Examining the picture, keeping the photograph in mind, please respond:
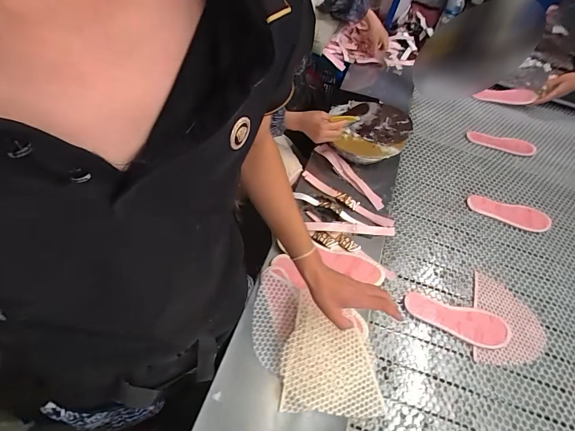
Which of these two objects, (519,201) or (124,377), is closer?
(124,377)

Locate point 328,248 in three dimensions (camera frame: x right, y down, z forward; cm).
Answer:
(9.6, 7.7, 76.4)

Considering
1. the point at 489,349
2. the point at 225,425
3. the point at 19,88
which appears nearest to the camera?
the point at 19,88

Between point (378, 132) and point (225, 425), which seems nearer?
point (225, 425)

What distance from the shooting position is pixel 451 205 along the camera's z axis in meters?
0.906

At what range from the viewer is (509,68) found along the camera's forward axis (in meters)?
1.156

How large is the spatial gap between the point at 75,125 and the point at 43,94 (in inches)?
0.80

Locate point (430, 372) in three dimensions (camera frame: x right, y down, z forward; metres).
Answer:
(0.288, 0.317, 0.652)

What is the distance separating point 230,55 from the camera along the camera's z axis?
200mm

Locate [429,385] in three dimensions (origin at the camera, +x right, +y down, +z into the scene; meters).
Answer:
(0.281, 0.336, 0.641)

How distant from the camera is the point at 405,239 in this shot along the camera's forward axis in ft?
2.712

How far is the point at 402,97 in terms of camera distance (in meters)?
1.196

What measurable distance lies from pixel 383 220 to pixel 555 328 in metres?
0.449

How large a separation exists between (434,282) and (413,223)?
16.4 centimetres

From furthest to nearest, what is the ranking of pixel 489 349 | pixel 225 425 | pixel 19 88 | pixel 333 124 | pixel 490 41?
pixel 490 41, pixel 333 124, pixel 489 349, pixel 225 425, pixel 19 88

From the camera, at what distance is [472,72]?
123.6cm

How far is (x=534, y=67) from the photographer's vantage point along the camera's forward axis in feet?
4.301

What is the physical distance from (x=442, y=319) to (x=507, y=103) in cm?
99.2

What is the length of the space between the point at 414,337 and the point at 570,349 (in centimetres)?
35.9

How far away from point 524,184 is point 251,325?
93.7 cm

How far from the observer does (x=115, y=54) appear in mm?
178

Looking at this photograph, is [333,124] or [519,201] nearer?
[333,124]

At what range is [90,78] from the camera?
0.577 feet
